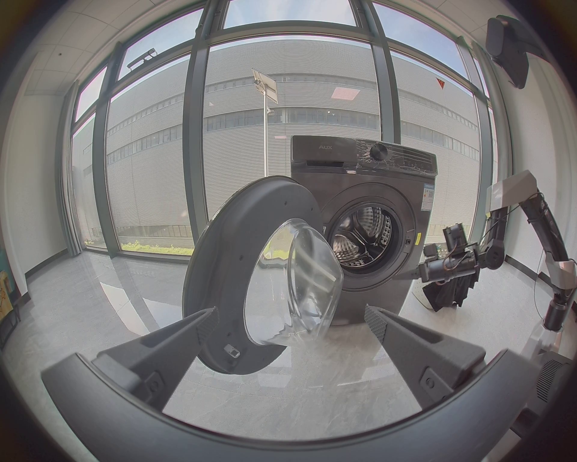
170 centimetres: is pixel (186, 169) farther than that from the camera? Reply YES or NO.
NO
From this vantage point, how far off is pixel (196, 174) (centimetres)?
103.9 centimetres, roughly.
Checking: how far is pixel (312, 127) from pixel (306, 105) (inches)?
The distance is about 6.9 inches.
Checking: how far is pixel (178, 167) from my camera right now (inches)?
I'd estimate 42.8 inches.
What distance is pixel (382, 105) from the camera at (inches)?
Its depth is about 34.5 inches.
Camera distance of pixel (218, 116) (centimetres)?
The depth is 97.7 centimetres.
